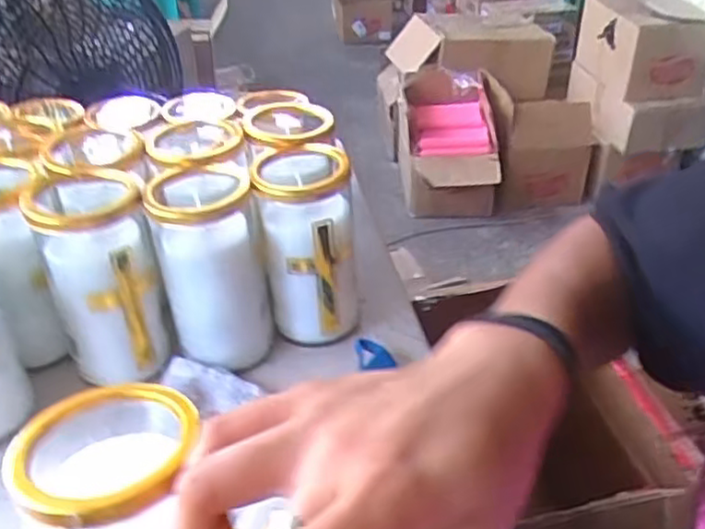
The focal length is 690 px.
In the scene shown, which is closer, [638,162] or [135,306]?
[135,306]

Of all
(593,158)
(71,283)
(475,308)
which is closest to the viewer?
(71,283)

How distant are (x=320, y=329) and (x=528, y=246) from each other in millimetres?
1589

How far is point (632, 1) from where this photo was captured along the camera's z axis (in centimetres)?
212.8

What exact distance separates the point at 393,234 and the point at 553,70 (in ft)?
3.624

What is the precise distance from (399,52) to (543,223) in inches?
29.38

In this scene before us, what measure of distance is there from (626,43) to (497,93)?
42.2 cm

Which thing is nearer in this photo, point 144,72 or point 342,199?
point 342,199

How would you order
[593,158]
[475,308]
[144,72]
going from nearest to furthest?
1. [475,308]
2. [144,72]
3. [593,158]

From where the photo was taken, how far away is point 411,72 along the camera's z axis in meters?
2.194

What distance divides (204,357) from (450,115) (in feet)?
5.849

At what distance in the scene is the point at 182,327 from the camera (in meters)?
0.479

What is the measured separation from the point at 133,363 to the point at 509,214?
178.3cm

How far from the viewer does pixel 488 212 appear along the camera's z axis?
2.104m

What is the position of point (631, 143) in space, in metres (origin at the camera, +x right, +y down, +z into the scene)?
(0.815, -0.354, 1.977)

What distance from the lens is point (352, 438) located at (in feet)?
0.719

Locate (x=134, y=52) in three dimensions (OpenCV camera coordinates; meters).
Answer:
(-0.304, -0.295, 0.975)

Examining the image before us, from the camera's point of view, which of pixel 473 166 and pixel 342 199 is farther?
pixel 473 166

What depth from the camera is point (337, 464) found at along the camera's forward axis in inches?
8.27

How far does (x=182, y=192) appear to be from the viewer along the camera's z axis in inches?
18.91

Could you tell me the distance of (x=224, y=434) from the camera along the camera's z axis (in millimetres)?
247

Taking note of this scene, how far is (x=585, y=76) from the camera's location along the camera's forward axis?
7.170 feet

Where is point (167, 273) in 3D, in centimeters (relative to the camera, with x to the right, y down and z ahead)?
(-12.2, 0.6, 46.0)
